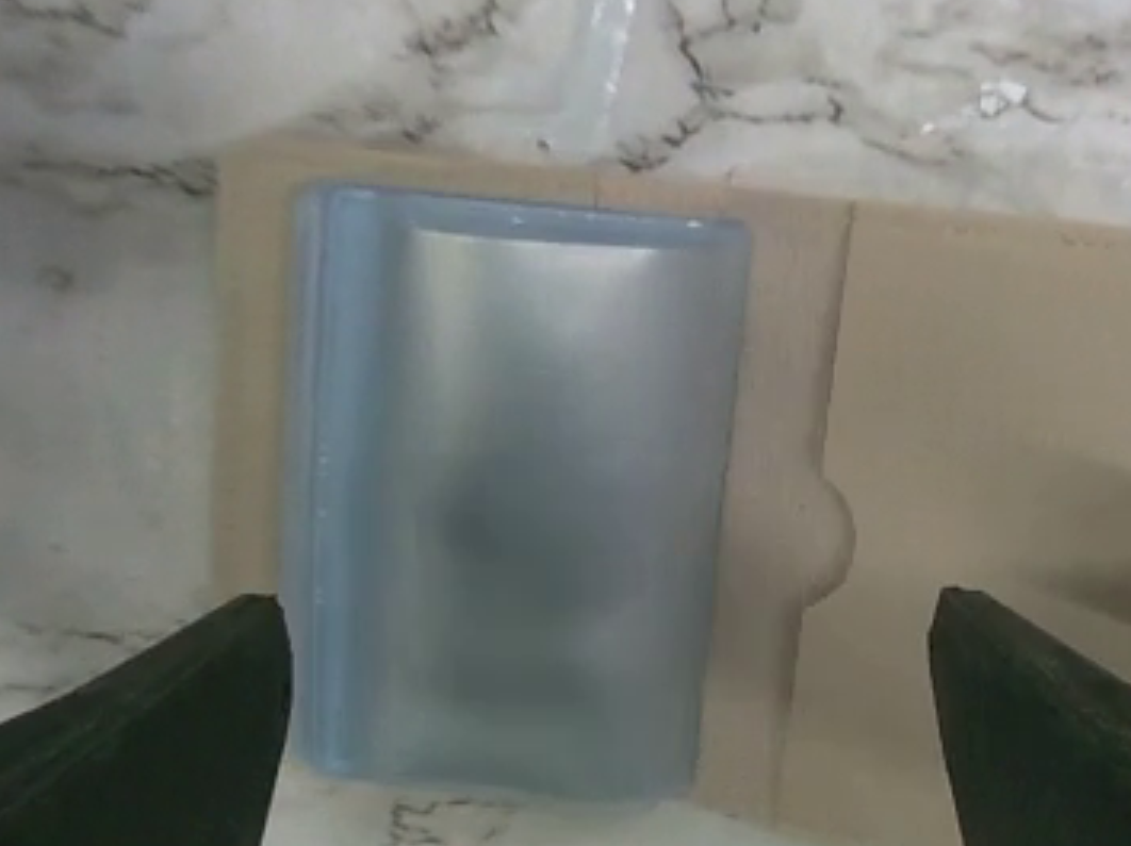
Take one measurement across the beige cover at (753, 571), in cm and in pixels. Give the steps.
Real span: about 10.0 cm
Edges: (727, 811), (796, 196)
Span in pixels = sqrt((796 - 727)^2 + (811 - 196)^2) = 619 px
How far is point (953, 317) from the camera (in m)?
0.184
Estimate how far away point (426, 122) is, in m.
0.197
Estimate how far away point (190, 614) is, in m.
0.216
